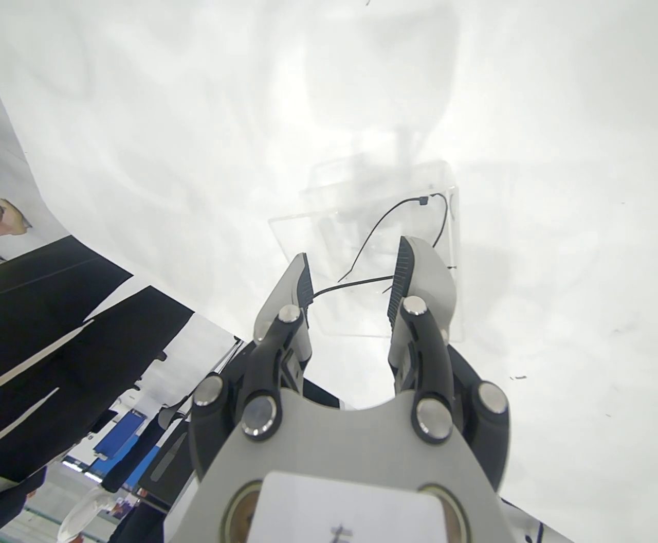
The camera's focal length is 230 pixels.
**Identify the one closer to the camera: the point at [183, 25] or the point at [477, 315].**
The point at [183, 25]

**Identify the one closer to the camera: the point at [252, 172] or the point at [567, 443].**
The point at [252, 172]

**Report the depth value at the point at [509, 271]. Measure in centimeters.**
~14.4 centimetres

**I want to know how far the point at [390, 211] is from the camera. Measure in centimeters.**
~14.5 centimetres

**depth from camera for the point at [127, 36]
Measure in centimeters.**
~13.1 centimetres

